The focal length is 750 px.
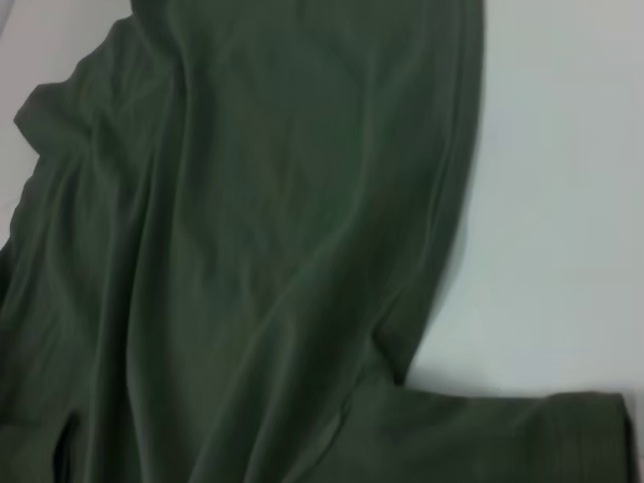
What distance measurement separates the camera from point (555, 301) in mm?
248

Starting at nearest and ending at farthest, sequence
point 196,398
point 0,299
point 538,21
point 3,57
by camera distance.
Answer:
point 538,21, point 196,398, point 0,299, point 3,57

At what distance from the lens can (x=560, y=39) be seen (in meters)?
0.296

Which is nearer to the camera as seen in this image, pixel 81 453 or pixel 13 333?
pixel 81 453

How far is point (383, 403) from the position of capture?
273mm

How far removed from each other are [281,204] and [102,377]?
0.455ft

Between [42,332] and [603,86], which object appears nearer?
[603,86]

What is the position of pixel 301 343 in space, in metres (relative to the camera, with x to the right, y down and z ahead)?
(-0.009, 0.044, 0.320)

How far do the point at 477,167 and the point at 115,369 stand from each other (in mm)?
232

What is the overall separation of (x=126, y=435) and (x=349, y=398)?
15.4 centimetres

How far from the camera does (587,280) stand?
0.796 feet

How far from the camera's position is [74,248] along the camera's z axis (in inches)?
21.46

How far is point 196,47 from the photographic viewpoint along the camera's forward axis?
1.739 ft

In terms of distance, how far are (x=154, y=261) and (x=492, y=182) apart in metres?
0.225

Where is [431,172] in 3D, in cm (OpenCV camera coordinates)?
(4.5, -2.9, 31.2)

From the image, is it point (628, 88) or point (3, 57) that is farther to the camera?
point (3, 57)

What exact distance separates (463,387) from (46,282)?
0.389 m

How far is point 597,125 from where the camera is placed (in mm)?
265

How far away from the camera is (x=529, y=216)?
269 millimetres

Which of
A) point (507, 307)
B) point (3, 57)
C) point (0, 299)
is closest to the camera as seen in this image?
point (507, 307)

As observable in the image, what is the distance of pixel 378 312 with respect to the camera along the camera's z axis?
29.6 cm

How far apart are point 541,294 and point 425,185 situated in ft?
0.253

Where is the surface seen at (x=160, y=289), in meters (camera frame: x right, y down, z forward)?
(-0.092, 0.027, 0.426)
